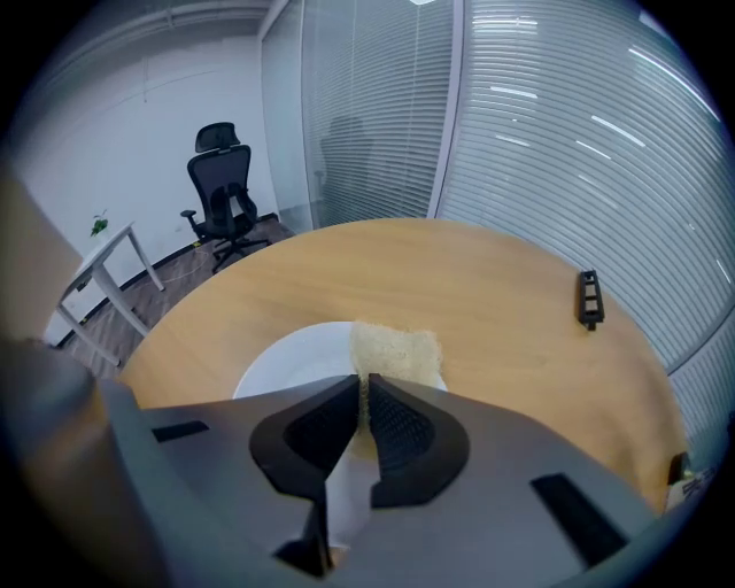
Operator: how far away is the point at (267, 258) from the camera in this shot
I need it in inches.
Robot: 9.8
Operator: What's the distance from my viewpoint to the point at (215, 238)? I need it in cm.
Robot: 112.4
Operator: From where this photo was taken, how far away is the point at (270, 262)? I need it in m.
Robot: 0.242
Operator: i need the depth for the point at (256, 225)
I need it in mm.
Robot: 2145
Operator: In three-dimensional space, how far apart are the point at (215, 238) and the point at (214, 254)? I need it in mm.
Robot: 557
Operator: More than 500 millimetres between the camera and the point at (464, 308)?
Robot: No
